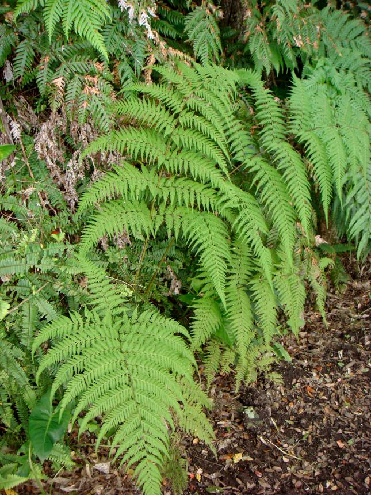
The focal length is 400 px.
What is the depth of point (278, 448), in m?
2.721
